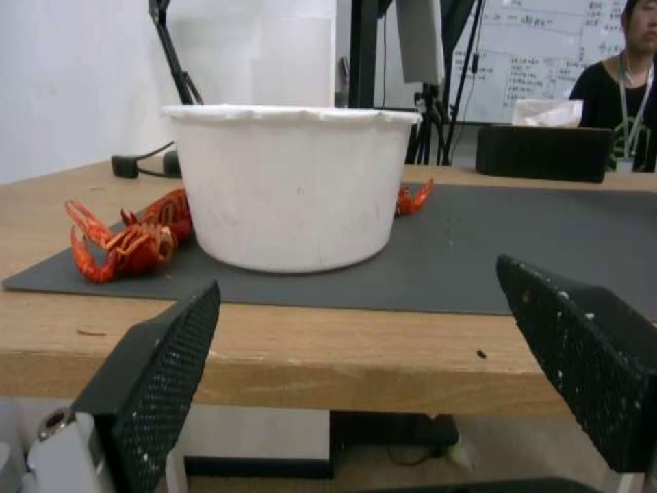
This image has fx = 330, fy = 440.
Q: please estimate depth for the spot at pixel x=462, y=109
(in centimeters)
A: I'd say 249.7 centimeters.
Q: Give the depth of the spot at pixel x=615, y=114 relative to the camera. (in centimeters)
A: Looks like 164.0 centimeters.
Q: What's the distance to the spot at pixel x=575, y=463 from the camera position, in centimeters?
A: Depth: 107.6 centimeters.
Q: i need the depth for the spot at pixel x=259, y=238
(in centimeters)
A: Somewhere near 24.3 centimeters.
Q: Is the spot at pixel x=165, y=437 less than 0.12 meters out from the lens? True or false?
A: True
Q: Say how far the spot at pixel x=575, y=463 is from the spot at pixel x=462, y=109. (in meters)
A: Roughly 1.944 meters in a straight line.
